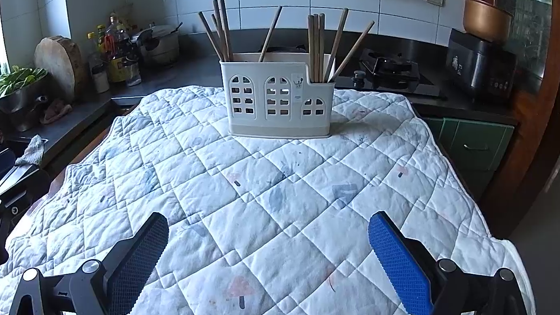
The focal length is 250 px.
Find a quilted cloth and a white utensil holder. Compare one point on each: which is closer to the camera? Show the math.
Quilted cloth: at (268, 291), depth ≈ 22.3 cm
White utensil holder: at (272, 100), depth ≈ 43.0 cm
Compare the depths: 22.3 < 43.0
Answer: quilted cloth
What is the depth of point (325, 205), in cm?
32.2
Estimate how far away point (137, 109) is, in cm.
62.4
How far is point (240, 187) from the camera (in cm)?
35.9
